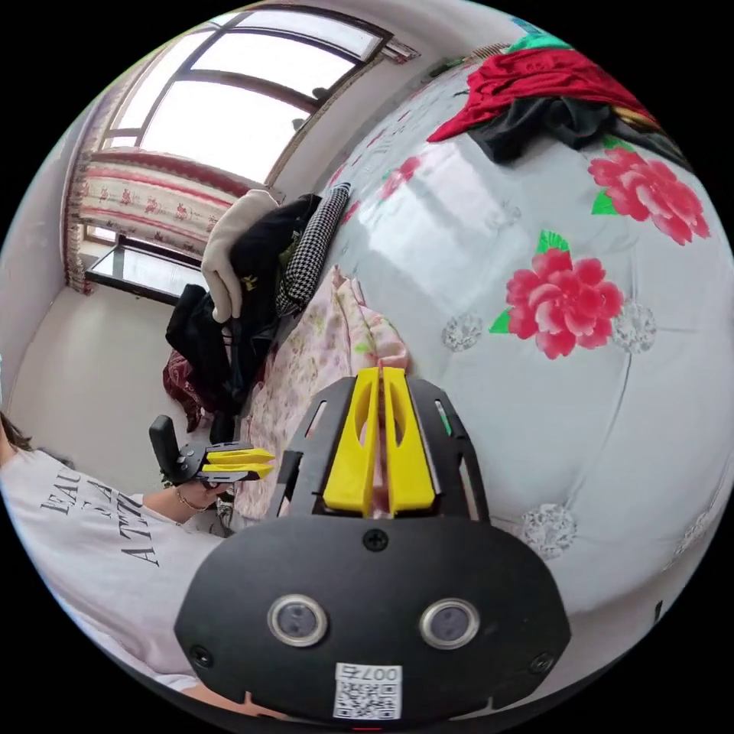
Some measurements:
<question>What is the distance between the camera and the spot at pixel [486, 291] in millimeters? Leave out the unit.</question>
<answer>149</answer>
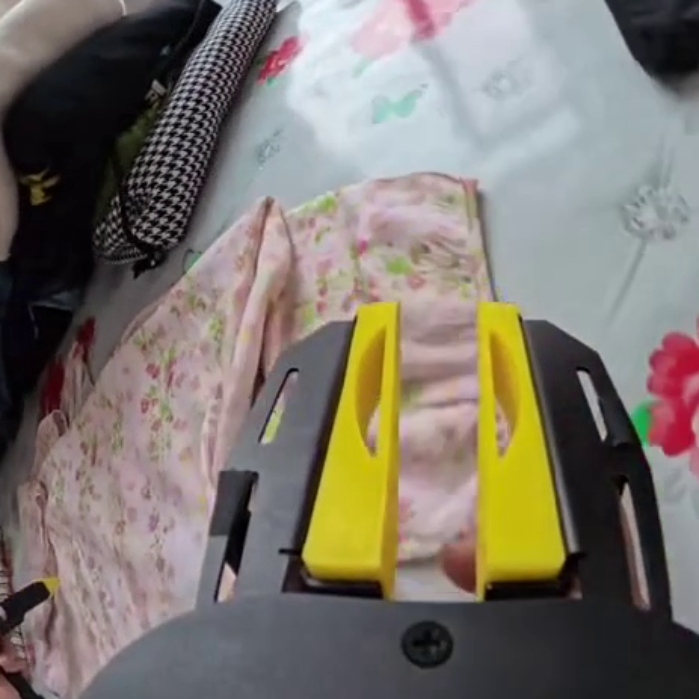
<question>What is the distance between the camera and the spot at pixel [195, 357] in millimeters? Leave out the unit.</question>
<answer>360</answer>
